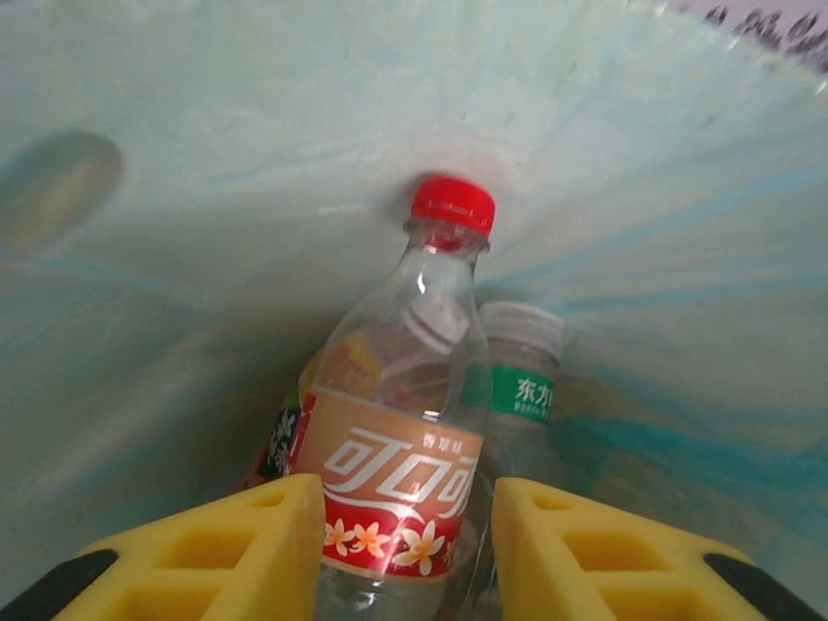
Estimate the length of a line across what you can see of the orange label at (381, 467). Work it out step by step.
Physical span ≈ 4.6 cm
Opposite edges: (354, 572), (396, 411)
Span in the image = √((396 − 354)² + (572 − 411)²) = 166 px
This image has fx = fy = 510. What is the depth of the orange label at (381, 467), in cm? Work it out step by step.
Distance = focal length × physical span / span in the image = 510 × 4.6 / 166 = 14.1 cm
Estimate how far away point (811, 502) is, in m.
0.149
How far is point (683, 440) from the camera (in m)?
0.188
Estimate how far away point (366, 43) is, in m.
0.139
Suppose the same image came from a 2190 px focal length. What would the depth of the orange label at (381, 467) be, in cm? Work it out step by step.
Distance = focal length × physical span / span in the image = 2190 × 4.6 / 166 = 60.7 cm
